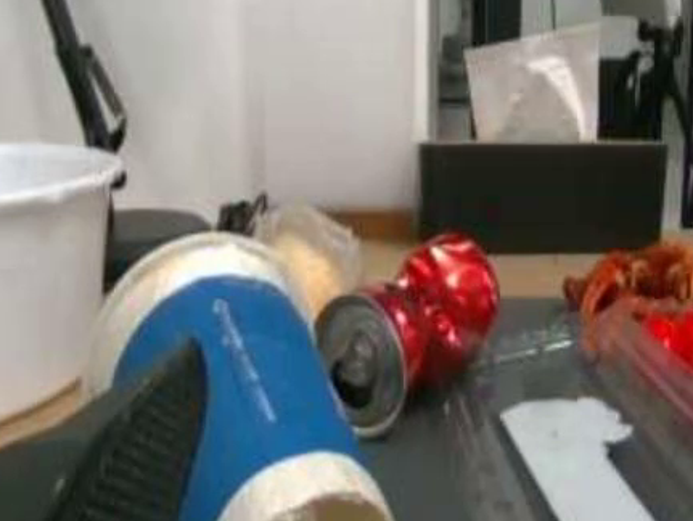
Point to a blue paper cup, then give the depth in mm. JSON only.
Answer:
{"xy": [254, 438], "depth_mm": 235}

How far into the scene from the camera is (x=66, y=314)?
444 millimetres

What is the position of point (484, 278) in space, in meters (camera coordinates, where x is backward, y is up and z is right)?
(-0.448, -0.008, 0.080)

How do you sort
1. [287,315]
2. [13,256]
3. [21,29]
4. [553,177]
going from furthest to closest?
[21,29] → [553,177] → [13,256] → [287,315]

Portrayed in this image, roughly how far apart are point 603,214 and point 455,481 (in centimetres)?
42.6

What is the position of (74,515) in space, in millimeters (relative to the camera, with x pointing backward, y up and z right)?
(-84, -20, -27)

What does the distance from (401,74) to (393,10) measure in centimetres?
4.7

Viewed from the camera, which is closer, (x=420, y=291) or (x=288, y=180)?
(x=420, y=291)

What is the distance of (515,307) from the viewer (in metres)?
0.556

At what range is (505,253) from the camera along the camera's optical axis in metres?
0.708

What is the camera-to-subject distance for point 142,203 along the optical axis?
34.34 inches

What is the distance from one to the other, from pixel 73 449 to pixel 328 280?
38.1cm

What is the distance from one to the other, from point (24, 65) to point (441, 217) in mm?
460

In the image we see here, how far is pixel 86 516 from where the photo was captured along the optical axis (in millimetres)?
86

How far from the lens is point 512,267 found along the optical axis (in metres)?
0.673

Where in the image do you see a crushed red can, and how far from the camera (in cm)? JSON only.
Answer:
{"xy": [405, 325], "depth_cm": 36.9}

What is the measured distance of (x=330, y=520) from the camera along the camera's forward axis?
22.9 centimetres

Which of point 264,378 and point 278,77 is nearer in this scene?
point 264,378

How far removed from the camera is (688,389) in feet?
1.099
